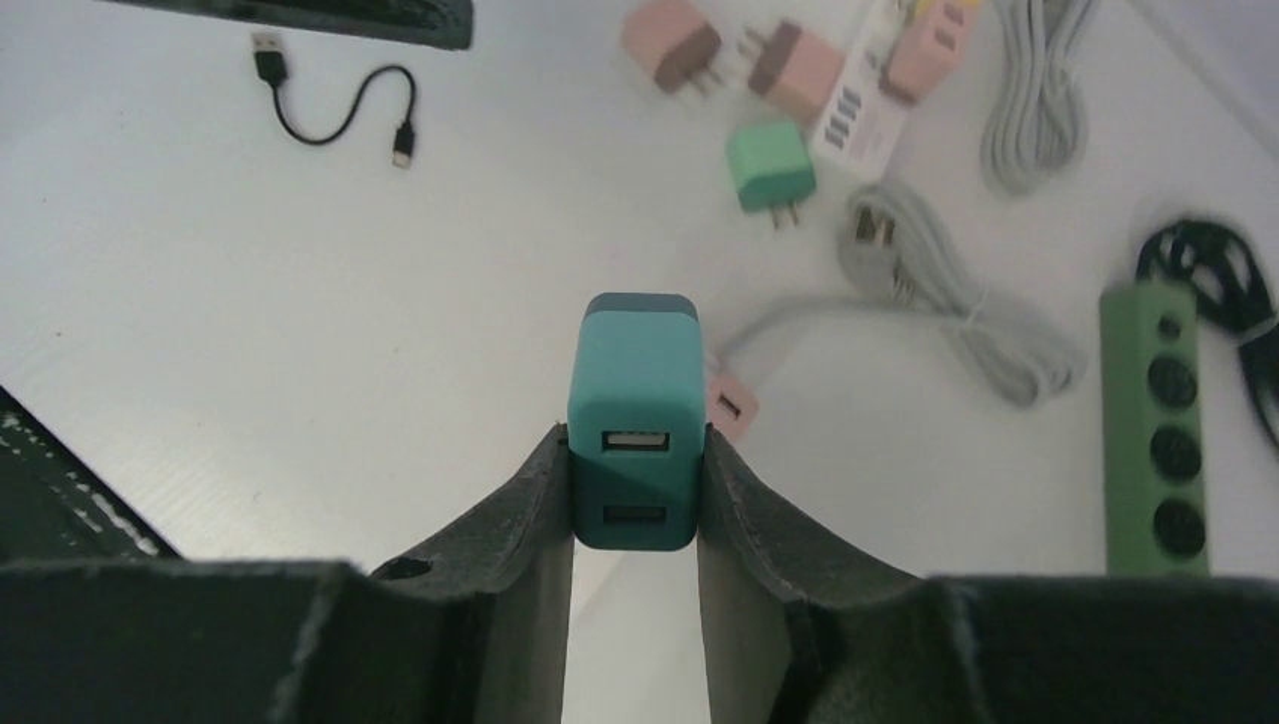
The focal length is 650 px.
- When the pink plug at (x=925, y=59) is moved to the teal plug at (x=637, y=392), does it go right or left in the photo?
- left
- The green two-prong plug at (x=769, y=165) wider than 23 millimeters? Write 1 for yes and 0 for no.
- 1
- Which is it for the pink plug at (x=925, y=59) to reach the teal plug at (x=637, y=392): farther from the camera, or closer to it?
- closer
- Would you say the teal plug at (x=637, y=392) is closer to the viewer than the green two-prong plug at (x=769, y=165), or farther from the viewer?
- closer
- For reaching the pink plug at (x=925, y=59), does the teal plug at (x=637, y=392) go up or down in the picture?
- up
